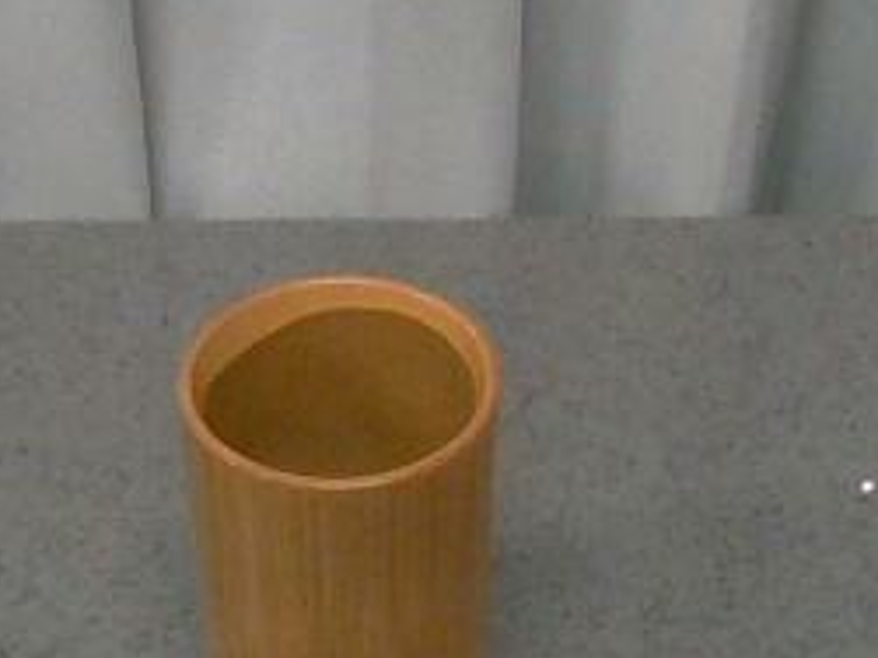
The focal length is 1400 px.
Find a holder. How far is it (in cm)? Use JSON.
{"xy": [337, 544], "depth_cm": 32.8}
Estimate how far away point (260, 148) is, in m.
0.639
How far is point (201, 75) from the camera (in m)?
0.626
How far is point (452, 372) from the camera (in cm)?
36.8
